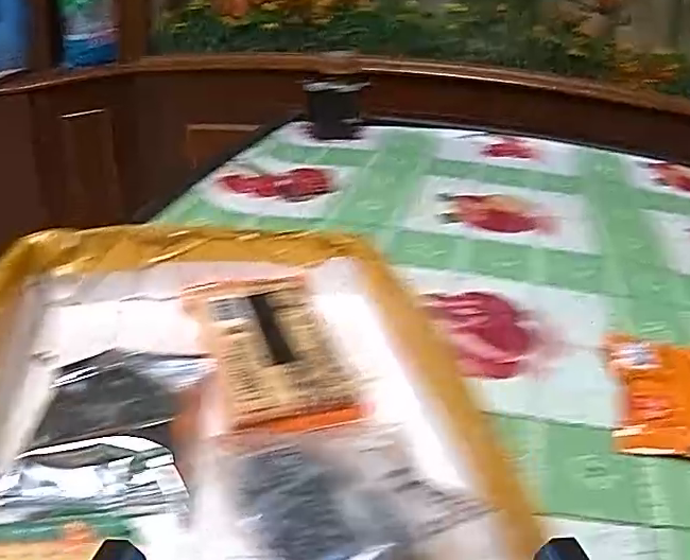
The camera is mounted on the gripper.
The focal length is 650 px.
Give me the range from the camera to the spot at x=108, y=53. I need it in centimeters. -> About 142.2cm.
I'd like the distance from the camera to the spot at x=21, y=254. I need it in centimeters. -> Roughly 29.8cm.
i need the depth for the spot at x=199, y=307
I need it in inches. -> Approximately 12.4in.
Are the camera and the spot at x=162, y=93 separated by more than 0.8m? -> yes
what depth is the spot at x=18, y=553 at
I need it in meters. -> Roughly 0.175m.
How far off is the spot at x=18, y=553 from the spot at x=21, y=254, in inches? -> They're about 6.6in apart.
